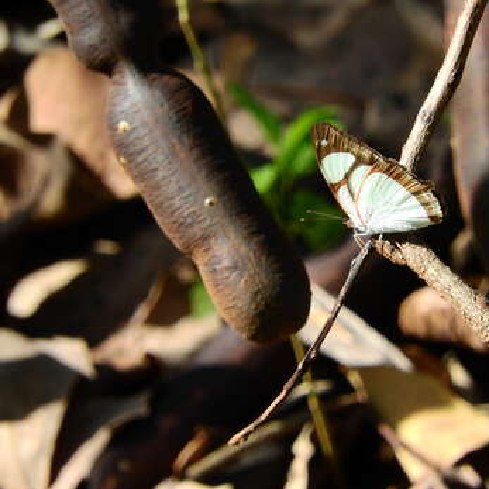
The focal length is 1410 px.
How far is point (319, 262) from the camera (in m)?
0.433
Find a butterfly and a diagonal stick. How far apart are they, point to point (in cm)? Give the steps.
Butterfly: pixel (372, 186), depth ≈ 29.5 cm
Diagonal stick: pixel (310, 350), depth ≈ 28.8 cm
Offset across the image ≈ 3.6 cm
Depth offset = 29.5 - 28.8 = 0.7 cm
Distance = sqrt(offset across the image^2 + depth offset^2) = sqrt(3.6^2 + 0.7^2) = 3.7 cm
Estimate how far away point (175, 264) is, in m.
0.471
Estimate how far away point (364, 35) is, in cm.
57.4
